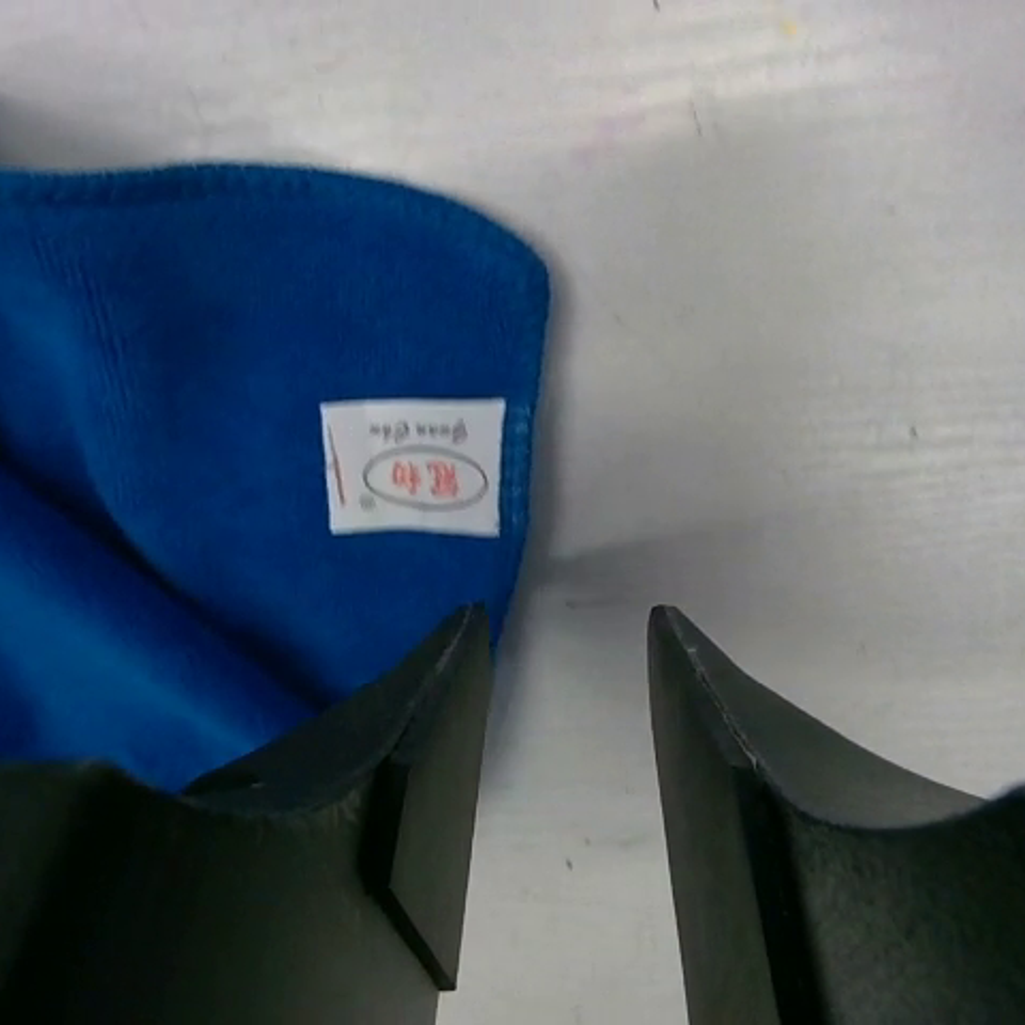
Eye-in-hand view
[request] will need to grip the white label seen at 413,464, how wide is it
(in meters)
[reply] 0.034
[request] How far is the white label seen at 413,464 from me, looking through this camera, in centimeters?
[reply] 15.9
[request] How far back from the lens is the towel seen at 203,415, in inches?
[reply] 6.1
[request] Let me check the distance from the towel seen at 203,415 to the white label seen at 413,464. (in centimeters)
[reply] 3.9
